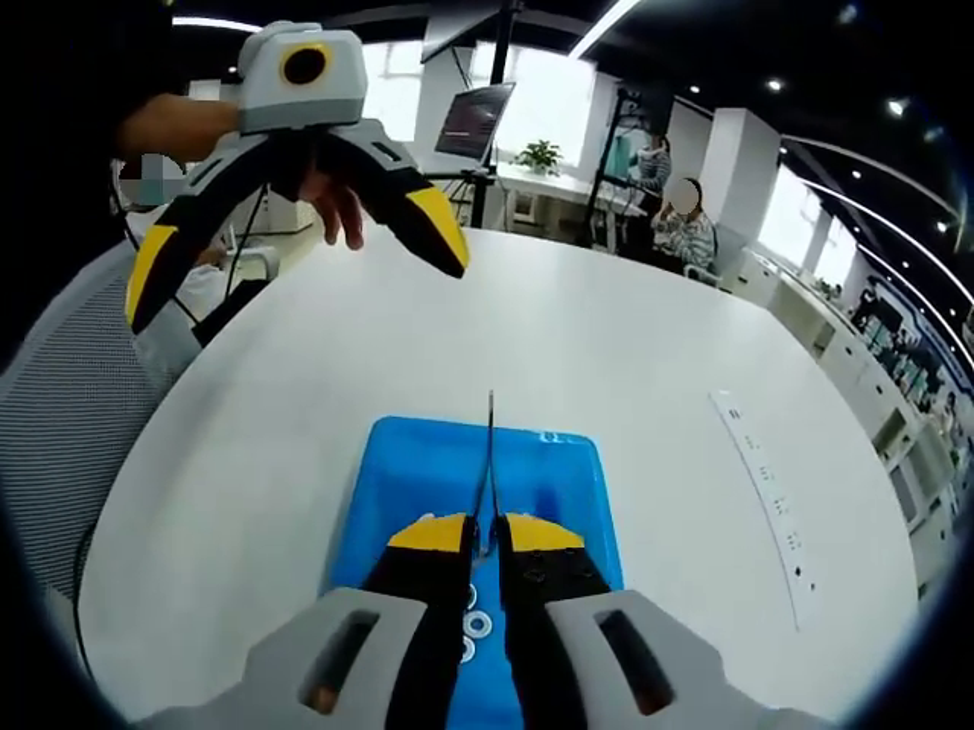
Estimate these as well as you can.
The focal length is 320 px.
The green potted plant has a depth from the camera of 2451 mm.
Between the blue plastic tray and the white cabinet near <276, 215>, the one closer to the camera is the blue plastic tray.
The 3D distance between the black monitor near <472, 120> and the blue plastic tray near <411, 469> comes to 854 mm.
